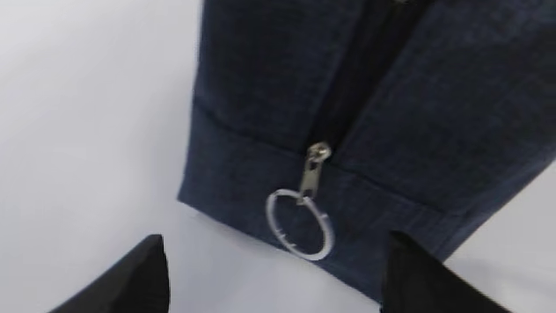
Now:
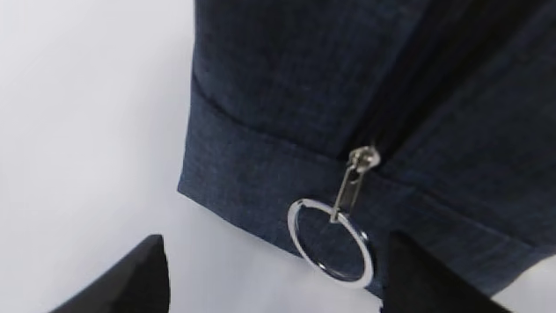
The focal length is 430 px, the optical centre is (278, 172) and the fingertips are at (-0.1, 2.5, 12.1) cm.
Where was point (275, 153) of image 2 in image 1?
[256, 152]
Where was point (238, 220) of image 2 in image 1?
[229, 218]
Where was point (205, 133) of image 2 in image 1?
[204, 141]
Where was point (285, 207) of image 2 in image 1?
[264, 199]
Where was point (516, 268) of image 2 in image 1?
[436, 233]
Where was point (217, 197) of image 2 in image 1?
[211, 197]
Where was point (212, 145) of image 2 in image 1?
[209, 151]
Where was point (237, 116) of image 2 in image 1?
[228, 124]
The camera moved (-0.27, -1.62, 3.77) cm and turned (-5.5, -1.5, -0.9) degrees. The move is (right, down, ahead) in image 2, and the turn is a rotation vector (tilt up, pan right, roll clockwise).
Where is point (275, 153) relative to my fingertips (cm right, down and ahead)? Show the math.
In image 1: (256, 152)
Lens distortion: small
Corrected for the turn = (256, 152) rotated by (5.5, 1.5, 0.9) degrees = (268, 110)
Shift in y = 110 - 153 = -43 px
Pixels from centre = 110 - 172 = -62 px
Depth = (focal length × move down - pixels from centre × move ahead) / shift = (430 × (-1.62) - (-62) × 3.77) / (-43) = (-696.6 - (-233.74)) / (-43) = -462.86 / (-43) = 10.8 cm
Right of the camera = (x - centre x) × depth / focal length = (275 - 278) × 10.8 / 430 = -0.1 cm
Down from the camera = (y - centre y) × depth / focal length = (153 - 172) × 10.8 / 430 = -0.5 cm
From the fingertips = (right, down, depth) - fingertips = (-0.1, -0.5, 10.8) - (-0.1, 2.5, 12.1) = (0.0, -3.0, -1.3) cm
Between the fingers? no
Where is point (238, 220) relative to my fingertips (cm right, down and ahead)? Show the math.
In image 1: (229, 218)
Lens distortion: small
Corrected for the turn = (229, 218) rotated by (5.5, 1.5, 0.9) degrees = (240, 176)
Shift in y = 176 - 220 = -44 px
Pixels from centre = 176 - 172 = 4 px
Depth = (focal length × move down - pixels from centre × move ahead) / shift = (430 × (-1.62) - 4 × 3.77) / (-44) = (-696.6 - 15.08) / (-44) = -711.68 / (-44) = 16.2 cm
Right of the camera = (x - centre x) × depth / focal length = (238 - 278) × 16.2 / 430 = -1.5 cm
Down from the camera = (y - centre y) × depth / focal length = (220 - 172) × 16.2 / 430 = 1.8 cm
From the fingertips = (right, down, depth) - fingertips = (-1.5, 1.8, 16.2) - (-0.1, 2.5, 12.1) = (-1.4, -0.7, 4.1) cm
Between the fingers? no
